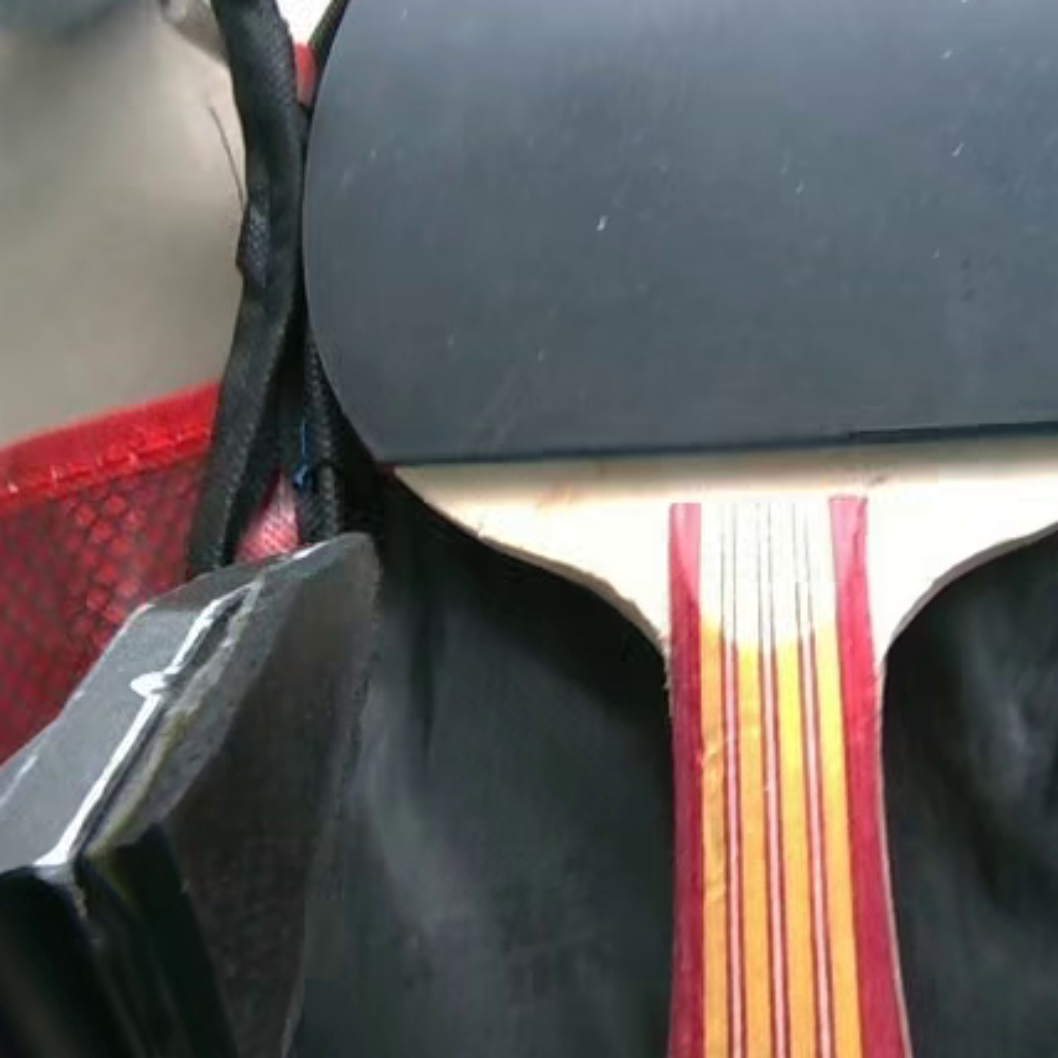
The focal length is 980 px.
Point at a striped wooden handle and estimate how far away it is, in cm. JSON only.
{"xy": [771, 789], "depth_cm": 11.3}
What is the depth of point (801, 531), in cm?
12.5
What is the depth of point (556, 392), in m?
0.146
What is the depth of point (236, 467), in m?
0.155
